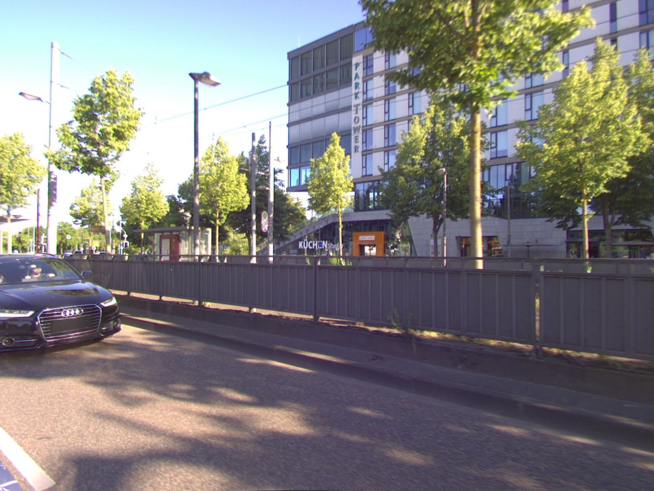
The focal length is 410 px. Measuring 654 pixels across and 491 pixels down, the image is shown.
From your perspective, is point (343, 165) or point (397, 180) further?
point (397, 180)

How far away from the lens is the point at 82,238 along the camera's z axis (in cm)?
4057

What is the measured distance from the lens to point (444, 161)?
2786 centimetres

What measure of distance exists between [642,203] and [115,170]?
2535cm

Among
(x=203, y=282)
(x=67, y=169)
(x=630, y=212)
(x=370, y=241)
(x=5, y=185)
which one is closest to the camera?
(x=203, y=282)

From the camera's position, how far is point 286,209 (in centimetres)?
4343

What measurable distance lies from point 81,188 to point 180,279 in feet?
123

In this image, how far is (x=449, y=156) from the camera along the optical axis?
96.1ft

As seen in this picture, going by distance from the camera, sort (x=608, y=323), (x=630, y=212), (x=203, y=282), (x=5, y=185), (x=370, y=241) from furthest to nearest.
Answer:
(x=370, y=241)
(x=630, y=212)
(x=5, y=185)
(x=203, y=282)
(x=608, y=323)

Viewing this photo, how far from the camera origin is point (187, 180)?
48116 mm

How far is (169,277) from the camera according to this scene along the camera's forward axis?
8.24m

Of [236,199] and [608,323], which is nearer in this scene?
[608,323]

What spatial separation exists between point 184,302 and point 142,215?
2670cm

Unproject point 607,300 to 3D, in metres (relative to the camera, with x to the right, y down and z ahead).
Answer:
(2.55, 0.49, 3.90)

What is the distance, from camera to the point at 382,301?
5222 millimetres

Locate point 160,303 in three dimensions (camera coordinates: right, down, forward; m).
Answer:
(-3.45, 1.17, 8.21)

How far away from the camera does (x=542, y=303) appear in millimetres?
4201

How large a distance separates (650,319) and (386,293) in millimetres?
2555

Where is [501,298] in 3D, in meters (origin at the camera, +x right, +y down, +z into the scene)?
(1.82, 0.54, 4.42)

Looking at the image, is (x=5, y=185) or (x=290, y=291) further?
(x=5, y=185)

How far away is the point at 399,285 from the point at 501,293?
1.18m

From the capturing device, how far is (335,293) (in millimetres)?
5727

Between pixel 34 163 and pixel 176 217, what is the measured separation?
2747 cm
